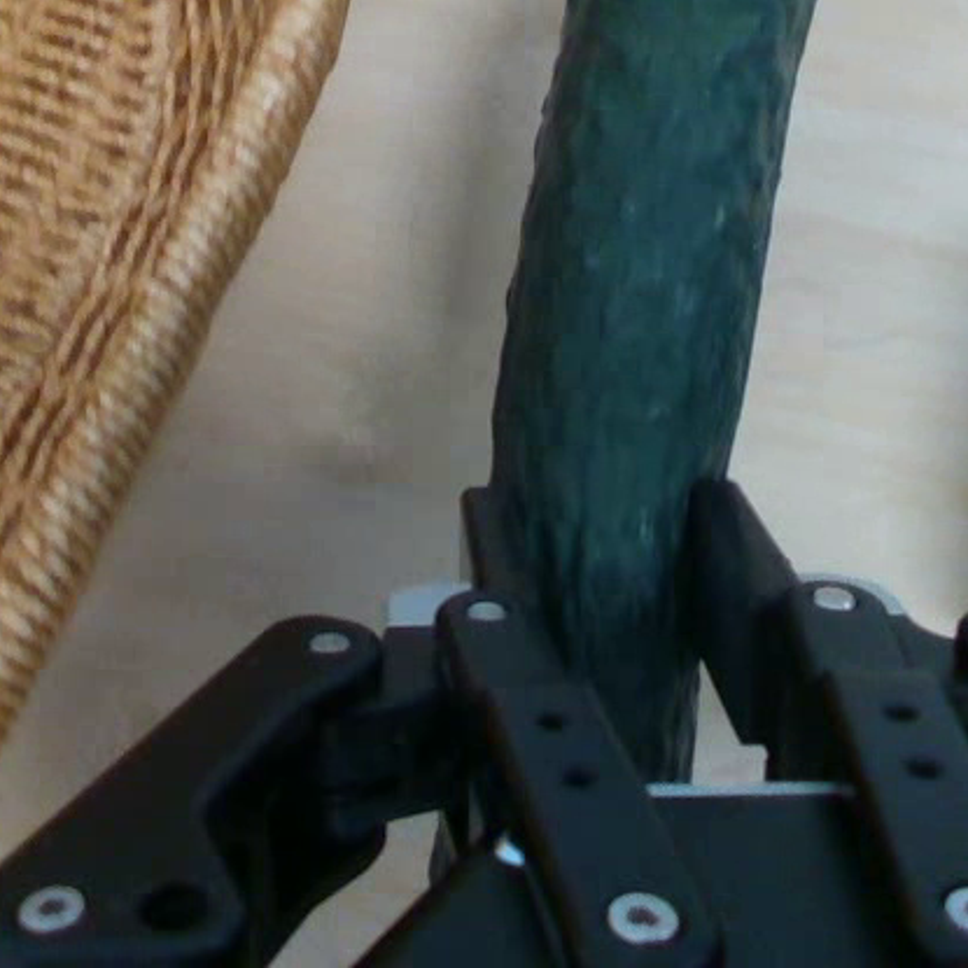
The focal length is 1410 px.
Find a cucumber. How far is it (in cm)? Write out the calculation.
Position in the image: (633, 304)
Edge pixels: (517, 275), (754, 315)
Span in pixels = √((754 - 517)² + (315 - 275)²) = 240 px
Actual span ≈ 3.2 cm
Distance = focal length × actual span / span in pixels = 1410 × 3.2 / 240 = 18.8 cm
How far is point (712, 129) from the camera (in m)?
0.187
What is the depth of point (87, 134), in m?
0.277
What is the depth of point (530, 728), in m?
0.119
